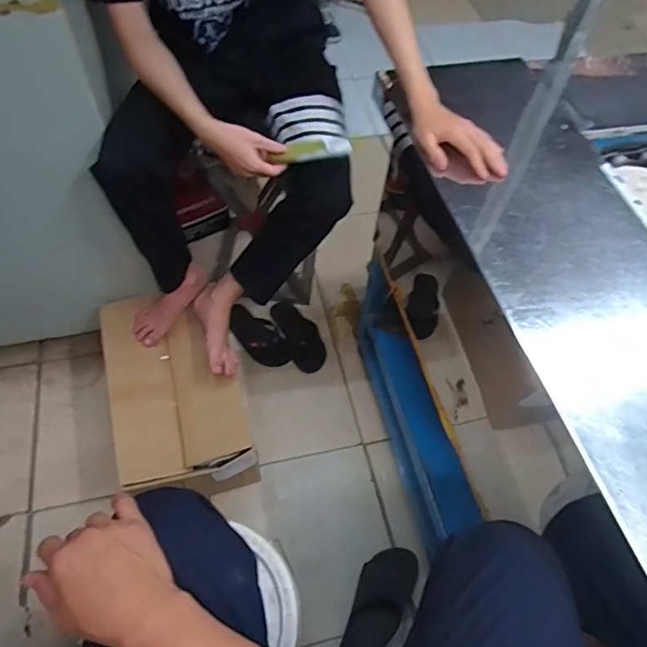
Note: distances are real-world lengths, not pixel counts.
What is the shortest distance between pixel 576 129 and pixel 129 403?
1.035 metres

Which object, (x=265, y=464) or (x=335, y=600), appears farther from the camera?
(x=265, y=464)

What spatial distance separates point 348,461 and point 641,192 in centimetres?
84.5

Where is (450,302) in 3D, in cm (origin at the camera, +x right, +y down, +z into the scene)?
(40.0, -6.7, 159.6)

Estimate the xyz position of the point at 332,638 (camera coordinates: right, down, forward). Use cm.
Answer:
(1.8, 65.4, 105.3)

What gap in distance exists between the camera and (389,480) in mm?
1236

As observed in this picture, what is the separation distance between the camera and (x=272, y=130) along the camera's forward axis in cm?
101.8

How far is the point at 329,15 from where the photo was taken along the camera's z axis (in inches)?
92.10

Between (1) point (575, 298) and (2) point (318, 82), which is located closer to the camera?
(1) point (575, 298)

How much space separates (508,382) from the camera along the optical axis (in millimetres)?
1355

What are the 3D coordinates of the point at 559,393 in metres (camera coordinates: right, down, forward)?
(0.274, 0.081, 0.590)

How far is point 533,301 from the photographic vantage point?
25.75 inches

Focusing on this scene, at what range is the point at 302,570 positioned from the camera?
1117 mm

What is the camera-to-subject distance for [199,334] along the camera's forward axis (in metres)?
1.166

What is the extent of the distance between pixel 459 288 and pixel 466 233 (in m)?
0.898

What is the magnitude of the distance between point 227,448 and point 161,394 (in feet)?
0.651

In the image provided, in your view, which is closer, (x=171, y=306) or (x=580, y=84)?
(x=580, y=84)

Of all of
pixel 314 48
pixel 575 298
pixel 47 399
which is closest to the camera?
pixel 575 298

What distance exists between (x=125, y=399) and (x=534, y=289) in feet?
2.895

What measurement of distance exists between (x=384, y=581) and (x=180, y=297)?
0.780 metres

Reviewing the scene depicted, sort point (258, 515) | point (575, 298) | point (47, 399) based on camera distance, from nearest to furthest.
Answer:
1. point (575, 298)
2. point (258, 515)
3. point (47, 399)

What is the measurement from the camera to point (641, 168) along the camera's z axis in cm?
89.3

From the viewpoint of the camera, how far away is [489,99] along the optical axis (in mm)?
970
